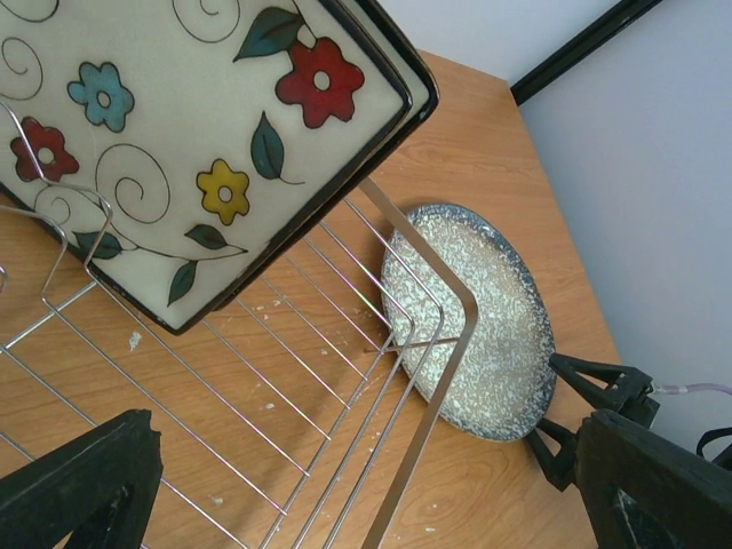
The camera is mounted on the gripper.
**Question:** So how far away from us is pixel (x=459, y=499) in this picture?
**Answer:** around 42.1 centimeters

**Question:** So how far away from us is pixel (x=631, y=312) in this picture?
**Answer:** around 73.3 centimeters

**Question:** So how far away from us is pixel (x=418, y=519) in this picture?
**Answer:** around 38.7 centimeters

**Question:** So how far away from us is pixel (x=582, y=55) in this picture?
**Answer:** around 75.6 centimeters

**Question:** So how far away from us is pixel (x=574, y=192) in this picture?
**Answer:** around 79.4 centimeters

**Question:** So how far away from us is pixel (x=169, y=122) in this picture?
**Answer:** around 23.1 centimeters

